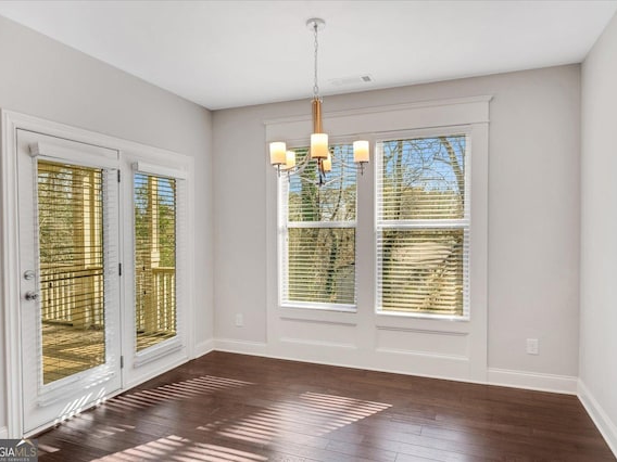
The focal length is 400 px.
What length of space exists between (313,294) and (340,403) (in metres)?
1.28

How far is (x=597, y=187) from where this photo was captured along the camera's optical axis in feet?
9.19

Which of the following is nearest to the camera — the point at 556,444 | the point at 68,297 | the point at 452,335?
the point at 556,444

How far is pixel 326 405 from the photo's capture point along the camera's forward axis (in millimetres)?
3127

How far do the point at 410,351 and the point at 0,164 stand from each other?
3.54 meters

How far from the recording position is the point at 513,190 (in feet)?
11.2

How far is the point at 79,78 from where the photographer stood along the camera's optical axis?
3.07 meters

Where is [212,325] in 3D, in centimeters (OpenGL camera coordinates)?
(-111, -110, -462)

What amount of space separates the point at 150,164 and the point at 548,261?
3.61 metres

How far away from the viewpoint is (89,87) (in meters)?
3.15

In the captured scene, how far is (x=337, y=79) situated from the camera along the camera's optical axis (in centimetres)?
362

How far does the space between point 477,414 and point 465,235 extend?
1.50 metres

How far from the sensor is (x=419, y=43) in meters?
2.91

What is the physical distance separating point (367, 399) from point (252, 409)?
92 centimetres

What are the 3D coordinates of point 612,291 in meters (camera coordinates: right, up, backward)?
(1.96, -0.39, -2.52)

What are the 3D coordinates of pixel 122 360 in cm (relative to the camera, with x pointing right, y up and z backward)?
(-160, -111, -344)

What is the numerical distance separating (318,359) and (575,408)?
2.24m

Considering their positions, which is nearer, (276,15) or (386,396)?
(276,15)

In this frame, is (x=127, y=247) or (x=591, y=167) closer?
(x=591, y=167)

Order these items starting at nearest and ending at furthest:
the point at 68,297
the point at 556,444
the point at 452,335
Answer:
the point at 556,444, the point at 68,297, the point at 452,335

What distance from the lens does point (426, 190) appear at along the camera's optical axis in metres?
3.74

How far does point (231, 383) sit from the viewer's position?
3610mm

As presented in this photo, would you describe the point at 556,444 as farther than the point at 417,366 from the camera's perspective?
No
